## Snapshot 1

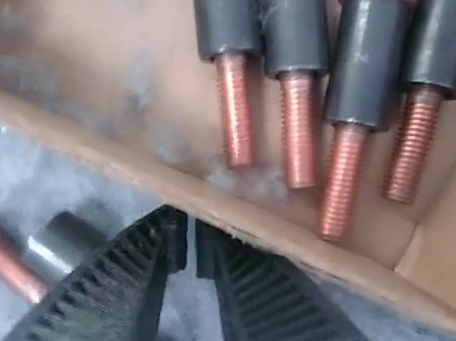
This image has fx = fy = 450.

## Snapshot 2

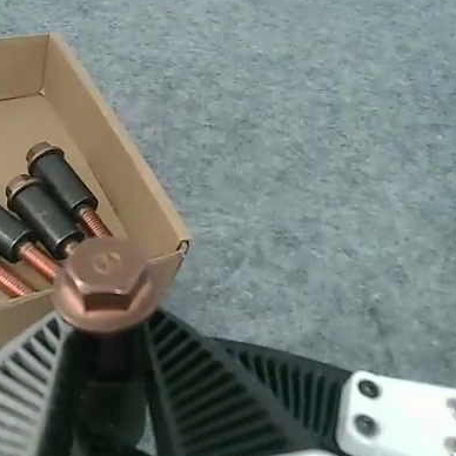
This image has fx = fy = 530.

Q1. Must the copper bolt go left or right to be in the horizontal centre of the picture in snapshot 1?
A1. left

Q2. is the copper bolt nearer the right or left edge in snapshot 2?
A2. left

